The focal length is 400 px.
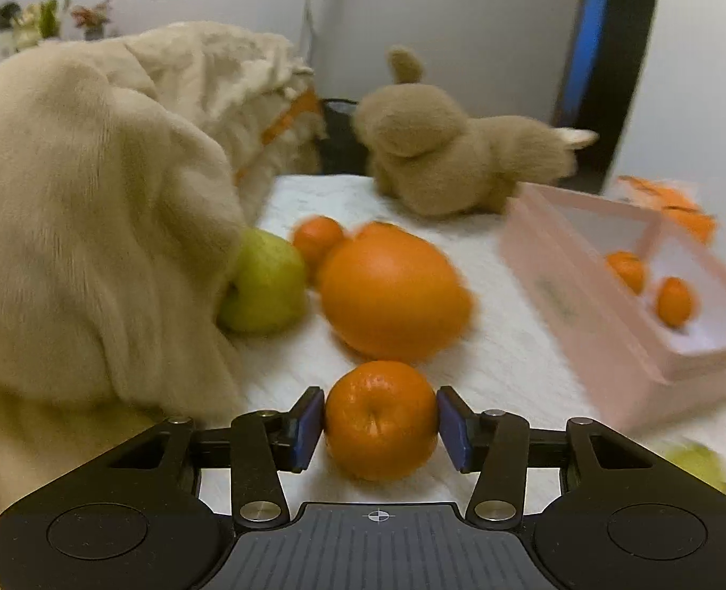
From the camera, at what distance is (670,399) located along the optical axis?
17.2 cm

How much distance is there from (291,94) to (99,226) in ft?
1.677

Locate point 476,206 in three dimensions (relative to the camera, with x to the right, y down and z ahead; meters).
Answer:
(0.109, -0.085, 0.369)

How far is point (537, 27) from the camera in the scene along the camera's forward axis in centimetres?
144.4

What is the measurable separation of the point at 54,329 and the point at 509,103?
2025 mm

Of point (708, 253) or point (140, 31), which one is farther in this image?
point (140, 31)

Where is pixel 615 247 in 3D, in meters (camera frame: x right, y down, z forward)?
(0.256, -0.049, 0.346)

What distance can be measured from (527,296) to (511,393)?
9.8 cm

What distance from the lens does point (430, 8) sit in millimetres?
1409

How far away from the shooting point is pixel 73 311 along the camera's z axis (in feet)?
0.352

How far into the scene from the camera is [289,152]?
49.7cm

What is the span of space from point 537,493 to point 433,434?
0.261ft

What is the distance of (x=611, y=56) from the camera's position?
77.50 inches

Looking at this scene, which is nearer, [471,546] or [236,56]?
[471,546]

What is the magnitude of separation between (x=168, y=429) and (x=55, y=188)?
0.280 feet

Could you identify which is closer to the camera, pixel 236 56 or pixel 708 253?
pixel 708 253

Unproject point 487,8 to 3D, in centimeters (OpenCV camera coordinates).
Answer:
(54.9, -129.4, 140.0)

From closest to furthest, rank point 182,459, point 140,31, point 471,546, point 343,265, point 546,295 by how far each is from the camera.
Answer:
point 471,546, point 182,459, point 343,265, point 546,295, point 140,31

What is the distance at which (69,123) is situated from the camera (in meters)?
0.101

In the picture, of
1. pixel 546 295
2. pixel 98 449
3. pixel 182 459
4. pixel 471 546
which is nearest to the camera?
pixel 471 546

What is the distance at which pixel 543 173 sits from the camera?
32.1cm

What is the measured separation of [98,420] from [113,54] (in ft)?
0.635

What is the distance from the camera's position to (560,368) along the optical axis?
231 mm
